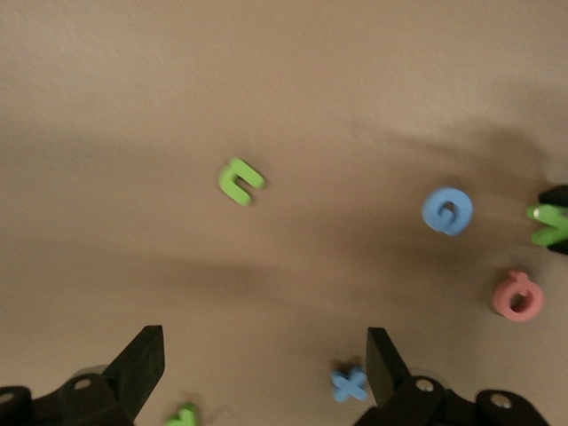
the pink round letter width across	35 millimetres
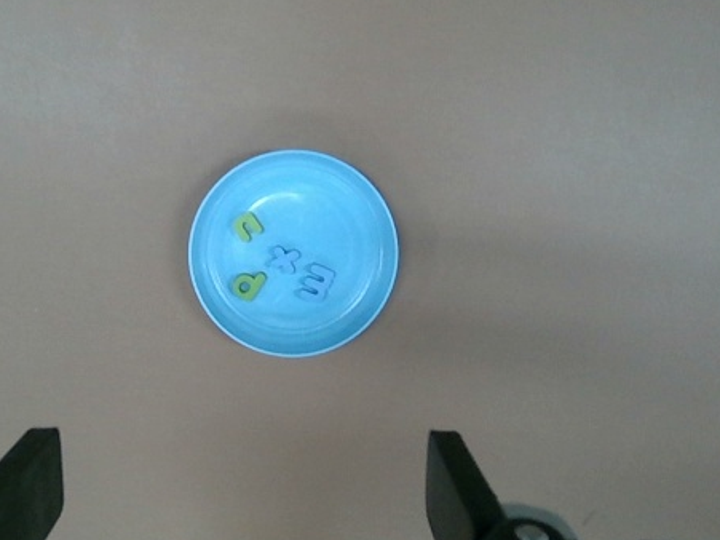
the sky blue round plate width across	200 millimetres
